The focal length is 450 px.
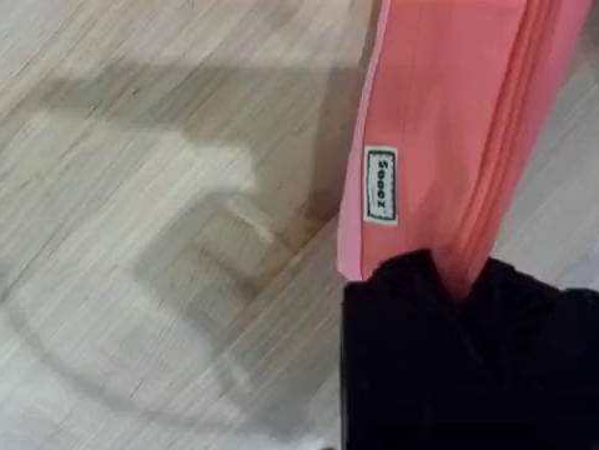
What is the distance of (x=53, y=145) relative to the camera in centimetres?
23.0

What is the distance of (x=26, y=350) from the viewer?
24.3cm

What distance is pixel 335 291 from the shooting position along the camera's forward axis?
263 mm

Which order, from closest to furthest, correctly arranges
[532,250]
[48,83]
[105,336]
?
[48,83], [105,336], [532,250]

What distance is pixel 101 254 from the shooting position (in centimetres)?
24.1

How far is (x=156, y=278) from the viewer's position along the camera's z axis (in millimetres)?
247

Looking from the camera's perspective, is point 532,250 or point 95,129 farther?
point 532,250

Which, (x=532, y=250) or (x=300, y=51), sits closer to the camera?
(x=300, y=51)

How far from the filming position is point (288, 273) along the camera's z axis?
25.7 centimetres

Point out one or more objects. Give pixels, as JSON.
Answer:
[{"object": "bag", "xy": [449, 113]}]

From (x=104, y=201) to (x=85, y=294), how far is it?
49mm

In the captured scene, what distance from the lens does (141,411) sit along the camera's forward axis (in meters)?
0.257

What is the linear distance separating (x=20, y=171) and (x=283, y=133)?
12.9 cm

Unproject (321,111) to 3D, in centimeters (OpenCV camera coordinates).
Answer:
(1.2, -6.1, 24.7)

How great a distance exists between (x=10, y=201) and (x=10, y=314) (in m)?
0.057

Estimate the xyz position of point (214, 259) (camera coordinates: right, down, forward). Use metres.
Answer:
(-0.046, 0.019, 0.250)

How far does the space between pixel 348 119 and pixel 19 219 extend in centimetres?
17.3

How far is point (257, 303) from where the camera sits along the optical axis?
258mm
